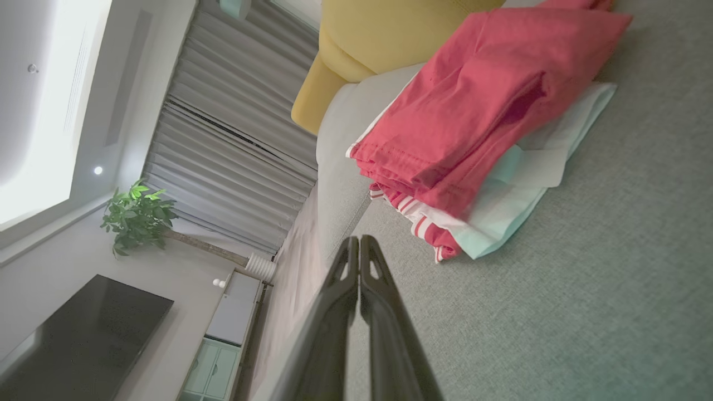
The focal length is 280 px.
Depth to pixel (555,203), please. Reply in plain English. The distance from the camera to pixel (555,203) is 0.5 feet.
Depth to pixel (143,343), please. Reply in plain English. The distance from the camera to pixel (143,343) is 7.1 feet.
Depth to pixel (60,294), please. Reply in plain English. The distance from the camera to pixel (60,294) is 7.2 feet.
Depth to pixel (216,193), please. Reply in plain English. The distance from the camera to pixel (216,193) is 12.1 feet.
